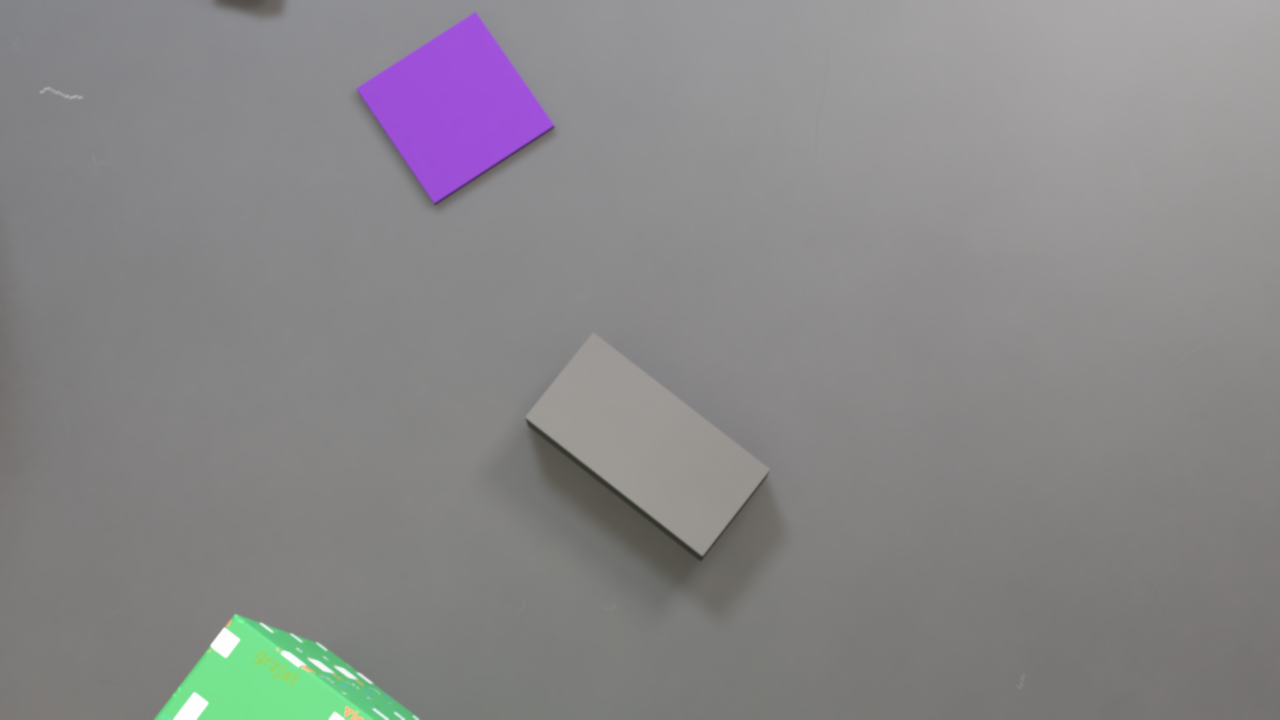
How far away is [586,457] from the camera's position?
2.331ft

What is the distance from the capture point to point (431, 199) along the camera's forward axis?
74.4 cm

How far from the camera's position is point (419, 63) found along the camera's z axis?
751 mm

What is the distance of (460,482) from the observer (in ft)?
2.39

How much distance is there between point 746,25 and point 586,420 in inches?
5.91

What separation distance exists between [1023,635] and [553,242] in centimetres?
20.1

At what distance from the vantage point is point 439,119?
29.44 inches

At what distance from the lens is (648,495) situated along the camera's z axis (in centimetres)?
70.8

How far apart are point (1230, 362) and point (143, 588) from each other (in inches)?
14.36

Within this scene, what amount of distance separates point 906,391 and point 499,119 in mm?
164

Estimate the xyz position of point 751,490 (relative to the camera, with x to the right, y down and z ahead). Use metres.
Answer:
(0.036, 0.042, 0.709)

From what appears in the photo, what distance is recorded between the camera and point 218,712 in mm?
561

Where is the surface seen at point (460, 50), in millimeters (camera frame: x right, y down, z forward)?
(-61, -105, 752)

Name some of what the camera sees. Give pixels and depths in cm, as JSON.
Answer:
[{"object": "tile", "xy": [455, 108], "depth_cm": 74.9}]

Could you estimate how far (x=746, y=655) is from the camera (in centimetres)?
71.9
